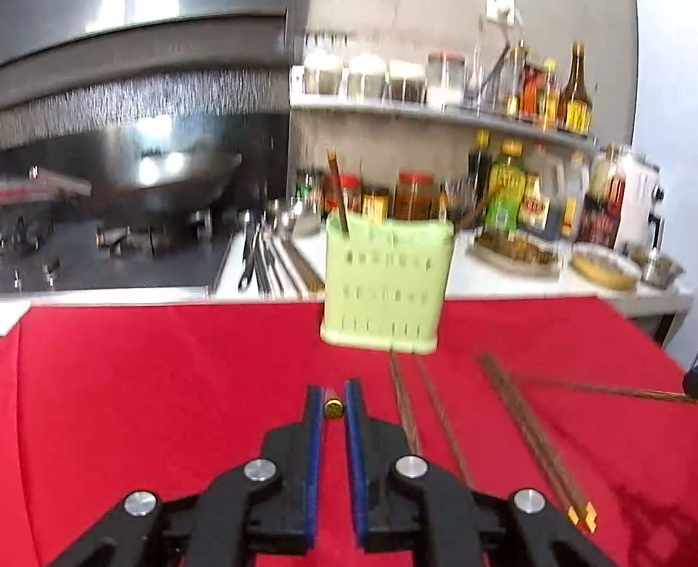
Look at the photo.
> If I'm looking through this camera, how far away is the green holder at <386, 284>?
around 41.3 cm
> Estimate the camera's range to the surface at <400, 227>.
around 46.5 cm
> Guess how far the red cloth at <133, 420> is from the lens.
around 29.8 cm
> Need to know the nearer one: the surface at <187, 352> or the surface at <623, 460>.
the surface at <623, 460>
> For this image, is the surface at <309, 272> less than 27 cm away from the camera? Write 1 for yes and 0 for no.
0
